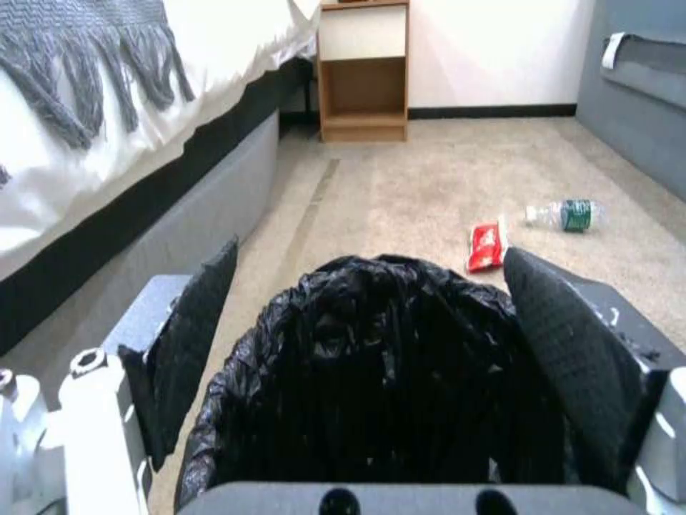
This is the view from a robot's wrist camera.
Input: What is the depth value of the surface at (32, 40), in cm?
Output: The surface at (32, 40) sits about 33.9 cm away.
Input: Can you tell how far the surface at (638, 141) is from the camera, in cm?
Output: The surface at (638, 141) sits about 117.4 cm away.
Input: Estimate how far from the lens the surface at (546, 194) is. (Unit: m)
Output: Maybe 1.089 m.
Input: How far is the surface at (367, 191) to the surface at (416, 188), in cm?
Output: 16.7 cm
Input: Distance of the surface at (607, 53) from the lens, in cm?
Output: Maybe 133.2 cm.
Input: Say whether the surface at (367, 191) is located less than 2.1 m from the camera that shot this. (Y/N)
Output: Y.
